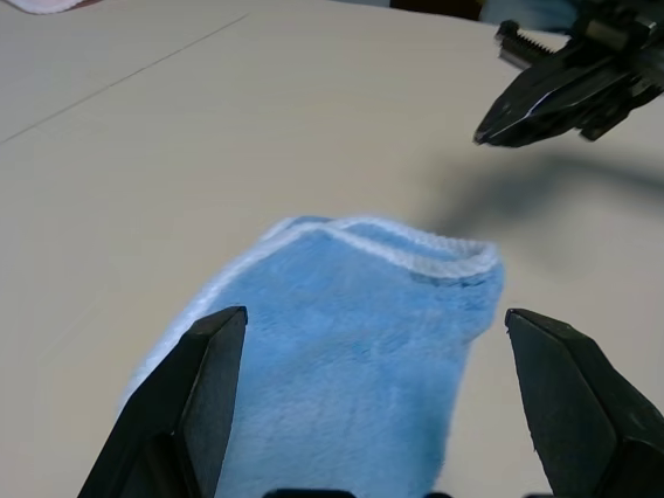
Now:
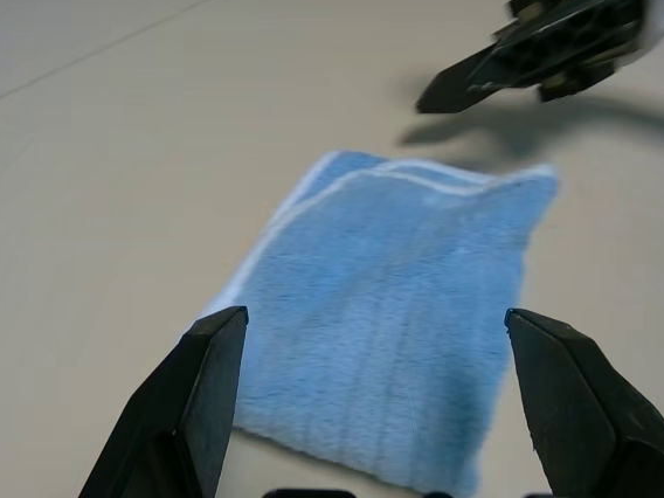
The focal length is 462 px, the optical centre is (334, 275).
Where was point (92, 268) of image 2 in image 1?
[76, 376]
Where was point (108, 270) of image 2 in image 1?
[92, 380]
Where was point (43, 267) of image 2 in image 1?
[27, 372]
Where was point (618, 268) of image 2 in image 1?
hidden
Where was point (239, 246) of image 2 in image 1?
hidden
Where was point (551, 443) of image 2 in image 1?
on the gripper
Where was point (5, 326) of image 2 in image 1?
out of view
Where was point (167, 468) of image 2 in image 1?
on the gripper
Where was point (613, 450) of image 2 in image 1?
on the gripper
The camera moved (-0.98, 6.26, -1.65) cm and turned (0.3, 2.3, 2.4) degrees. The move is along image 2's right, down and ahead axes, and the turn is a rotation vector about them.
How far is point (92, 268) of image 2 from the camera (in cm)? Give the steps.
In image 1: (76, 376)
Lens distortion: small
Corrected for the turn = (76, 376) rotated by (-0.3, -2.3, -2.4) degrees = (55, 392)
Disparity in y = 392 − 268 = 124 px
Pixels from centre = 392 − 275 = 117 px
Depth = (focal length × move down − pixels from centre × move ahead) ÷ disparity = (462 × 6.26 − 117 × (-1.65)) ÷ 124 = (2892.12 − (-193.05)) ÷ 124 = 3085.17 ÷ 124 = 24.9 cm
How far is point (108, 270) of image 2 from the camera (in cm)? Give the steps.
In image 1: (92, 380)
Lens distortion: small
Corrected for the turn = (92, 380) rotated by (-0.3, -2.3, -2.4) degrees = (72, 396)
Disparity in y = 396 − 270 = 126 px
Pixels from centre = 396 − 275 = 121 px
Depth = (focal length × move down − pixels from centre × move ahead) ÷ disparity = (462 × 6.26 − 121 × (-1.65)) ÷ 126 = (2892.12 − (-199.65)) ÷ 126 = 3091.77 ÷ 126 = 24.5 cm
